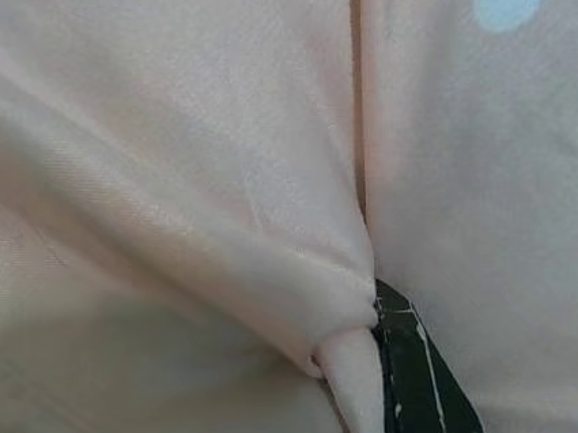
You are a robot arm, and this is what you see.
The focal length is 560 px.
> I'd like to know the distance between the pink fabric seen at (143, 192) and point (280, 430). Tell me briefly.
Best guess: 0.041 m.
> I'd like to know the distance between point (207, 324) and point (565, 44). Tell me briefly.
Best guess: 0.069 m.
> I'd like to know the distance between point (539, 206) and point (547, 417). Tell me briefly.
Best guess: 0.033 m.
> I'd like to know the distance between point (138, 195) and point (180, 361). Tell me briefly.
Best guess: 0.027 m.
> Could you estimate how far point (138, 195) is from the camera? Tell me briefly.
Approximately 0.086 m.
